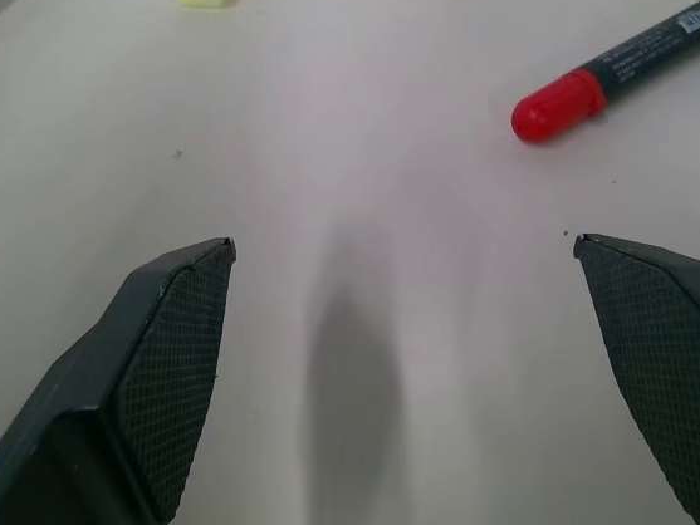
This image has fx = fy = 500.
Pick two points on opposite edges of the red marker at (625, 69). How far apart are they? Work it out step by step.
Physical size ≈ 1.5 cm
Endpoints: (613, 48), (633, 84)
Apparent size = sqrt((633 - 613)^2 + (84 - 48)^2) = 41 px
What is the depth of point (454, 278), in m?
0.138
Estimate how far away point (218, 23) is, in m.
0.208
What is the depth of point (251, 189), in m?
0.156
